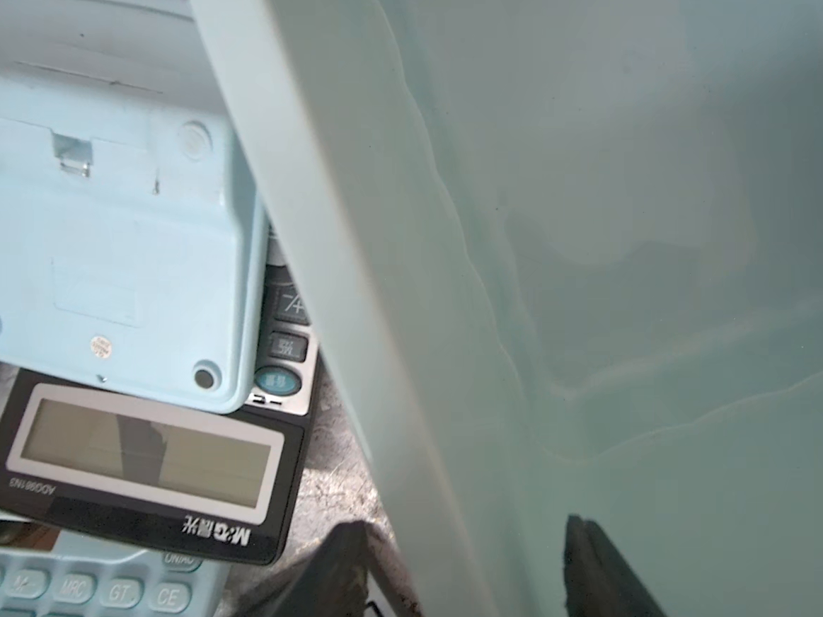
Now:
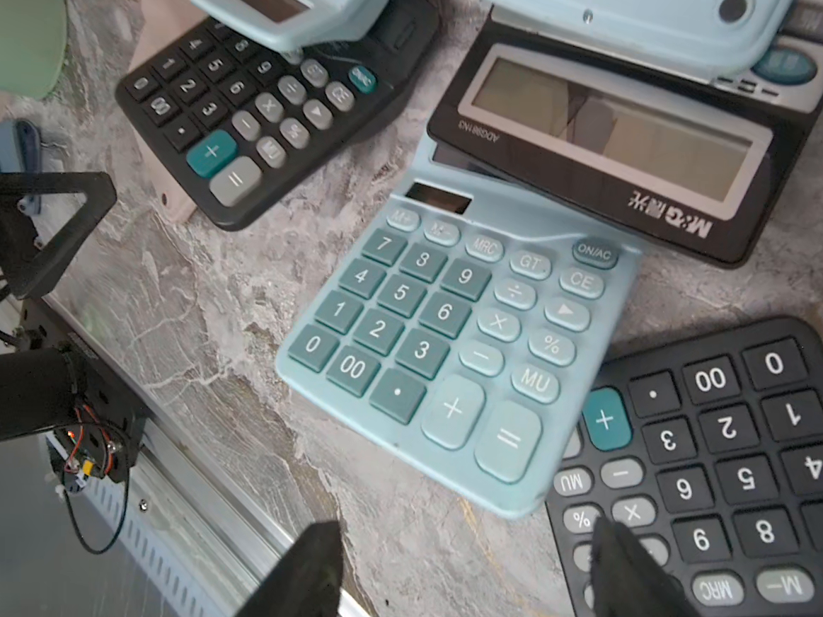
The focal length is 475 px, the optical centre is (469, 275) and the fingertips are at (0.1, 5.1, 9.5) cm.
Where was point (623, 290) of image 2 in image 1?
[208, 591]
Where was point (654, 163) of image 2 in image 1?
[199, 484]
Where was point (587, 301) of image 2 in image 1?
out of view
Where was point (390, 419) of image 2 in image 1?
out of view
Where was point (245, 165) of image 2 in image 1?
out of view
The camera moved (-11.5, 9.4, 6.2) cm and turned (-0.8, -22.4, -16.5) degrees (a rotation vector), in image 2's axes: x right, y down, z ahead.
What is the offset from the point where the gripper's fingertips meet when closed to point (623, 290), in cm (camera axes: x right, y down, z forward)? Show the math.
Same point in image 1: (208, 591)
Lens distortion: small
With the camera's turn undone = (208, 591) rotated by (0.8, 22.4, 16.5) degrees = (352, 488)
Disparity in x = 352 - 623 = -271 px
Pixels from centre = 352 - 469 = -117 px
Depth = (focal length · move right - pixels from centre · move ahead) / disparity = (475 · (-11.5) - (-117) · 6.2) / (-271) = (-5462.5 - (-725.4)) / (-271) = -4737.1 / (-271) = 17.5 cm
Right of the camera = (x - centre x) · depth / focal length = (623 - 469) · 17.5 / 475 = 5.7 cm
Down from the camera = (y - centre y) · depth / focal length = (290 - 275) · 17.5 / 475 = 0.6 cm
From the fingertips = (right, down, depth) - fingertips = (5.7, 0.6, 17.5) - (0.1, 5.1, 9.5) = (5.6, -4.5, 8.0) cm
Between the fingers? no
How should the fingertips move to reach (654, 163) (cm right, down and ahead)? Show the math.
Same point in image 1: (199, 484)
Lens distortion: small
With the camera's turn undone = (199, 484) rotated by (0.8, 22.4, 16.5) degrees = (369, 399)
Disparity in x = 369 - 654 = -285 px
Pixels from centre = 369 - 469 = -100 px
Depth = (focal length · move right - pixels from centre · move ahead) / disparity = (475 · (-11.5) - (-100) · 6.2) / (-285) = (-5462.5 - (-620)) / (-285) = -4842.5 / (-285) = 17.0 cm
Right of the camera ≈ 6.7 cm
Down from the camera ≈ -3.7 cm
From the fingertips = (right, down, depth) - fingertips = (6.7, -3.7, 17.0) - (0.1, 5.1, 9.5) = (6.6, -8.8, 7.5) cm
Between the fingers? no
